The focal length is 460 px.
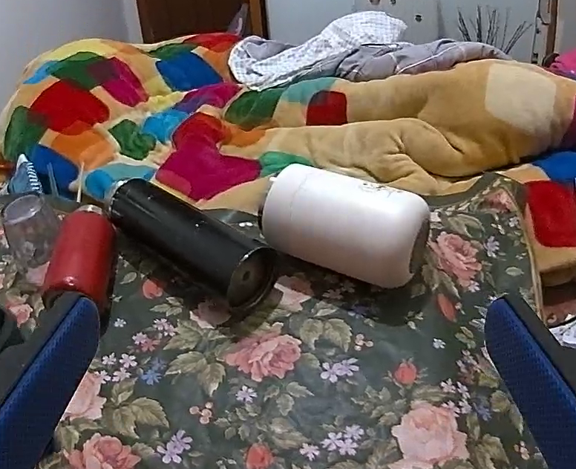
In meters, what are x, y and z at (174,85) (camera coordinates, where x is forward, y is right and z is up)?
(1.046, -0.276, 0.356)

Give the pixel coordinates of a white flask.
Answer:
(346, 225)

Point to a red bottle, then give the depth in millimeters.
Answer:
(79, 255), 389 millimeters

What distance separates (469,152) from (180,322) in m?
0.511

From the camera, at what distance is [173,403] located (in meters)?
0.330

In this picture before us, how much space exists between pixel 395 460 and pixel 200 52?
3.557 feet

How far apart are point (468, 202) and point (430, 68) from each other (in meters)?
0.357

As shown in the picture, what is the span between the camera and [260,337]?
0.374 meters

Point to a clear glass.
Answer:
[28,225]

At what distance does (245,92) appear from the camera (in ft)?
3.129

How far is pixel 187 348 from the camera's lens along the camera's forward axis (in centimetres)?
36.9

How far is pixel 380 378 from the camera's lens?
0.331 m

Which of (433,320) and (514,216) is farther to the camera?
(514,216)

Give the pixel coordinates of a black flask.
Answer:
(191, 243)

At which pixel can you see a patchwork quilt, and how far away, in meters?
(302, 124), 0.862 meters

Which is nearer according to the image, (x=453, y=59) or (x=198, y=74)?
(x=453, y=59)

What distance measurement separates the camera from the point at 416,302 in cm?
38.1

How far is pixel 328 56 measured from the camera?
37.25 inches

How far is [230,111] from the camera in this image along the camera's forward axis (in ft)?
2.964

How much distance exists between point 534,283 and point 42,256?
514 mm

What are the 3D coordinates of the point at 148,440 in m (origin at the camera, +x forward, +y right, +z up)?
(0.305, -0.101, -0.155)

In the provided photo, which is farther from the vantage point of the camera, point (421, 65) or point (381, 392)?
point (421, 65)
